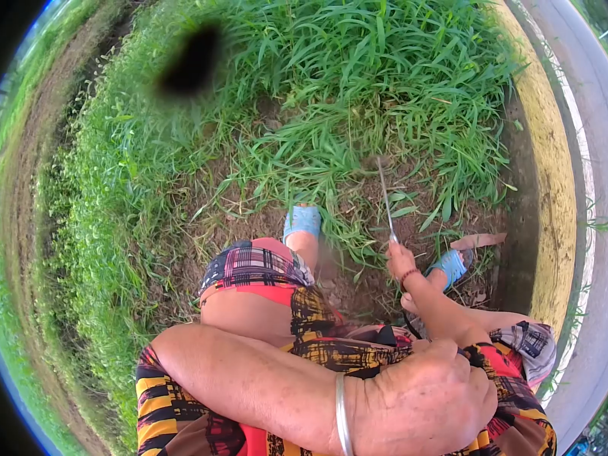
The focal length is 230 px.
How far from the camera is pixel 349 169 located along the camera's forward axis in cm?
58.6

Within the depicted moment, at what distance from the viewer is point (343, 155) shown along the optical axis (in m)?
0.57

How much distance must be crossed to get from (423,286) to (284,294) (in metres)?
0.31

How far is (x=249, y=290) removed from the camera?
209 mm

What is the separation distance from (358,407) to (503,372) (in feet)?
0.67

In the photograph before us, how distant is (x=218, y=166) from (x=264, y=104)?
254 millimetres

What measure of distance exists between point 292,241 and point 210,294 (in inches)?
15.09

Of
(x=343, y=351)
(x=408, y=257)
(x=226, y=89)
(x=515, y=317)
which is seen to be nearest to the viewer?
(x=343, y=351)

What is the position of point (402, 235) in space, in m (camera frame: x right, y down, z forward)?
(0.270, 0.022, 0.607)

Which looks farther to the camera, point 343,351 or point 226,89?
point 226,89

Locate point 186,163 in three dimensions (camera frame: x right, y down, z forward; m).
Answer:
(-0.419, -0.225, 0.732)

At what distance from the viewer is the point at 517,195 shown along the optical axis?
0.47m

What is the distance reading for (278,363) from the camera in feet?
0.51

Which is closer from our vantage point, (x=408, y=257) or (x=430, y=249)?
(x=408, y=257)

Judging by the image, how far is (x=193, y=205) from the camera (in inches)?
29.07

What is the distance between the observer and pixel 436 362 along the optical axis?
0.11 meters

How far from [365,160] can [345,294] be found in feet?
1.22

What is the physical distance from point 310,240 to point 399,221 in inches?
10.00

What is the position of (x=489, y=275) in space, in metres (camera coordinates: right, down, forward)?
(0.548, 0.142, 0.527)

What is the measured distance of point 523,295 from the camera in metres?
0.42

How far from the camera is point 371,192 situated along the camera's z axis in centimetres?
60.5

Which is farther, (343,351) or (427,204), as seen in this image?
(427,204)

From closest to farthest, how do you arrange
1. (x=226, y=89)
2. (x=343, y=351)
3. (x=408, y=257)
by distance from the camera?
1. (x=343, y=351)
2. (x=408, y=257)
3. (x=226, y=89)
